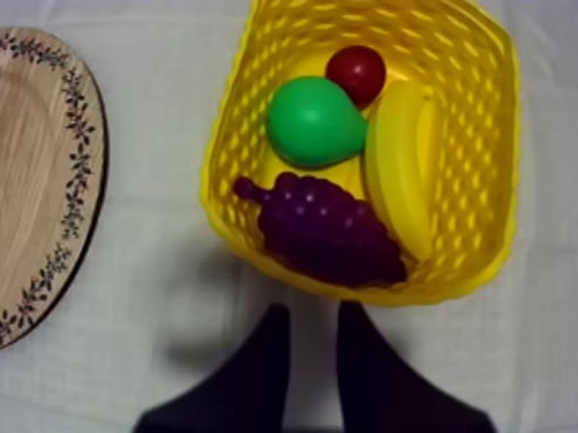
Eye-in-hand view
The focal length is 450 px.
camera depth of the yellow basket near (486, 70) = 29cm
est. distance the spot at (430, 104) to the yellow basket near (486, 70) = 7cm
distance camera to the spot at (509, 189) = 24cm
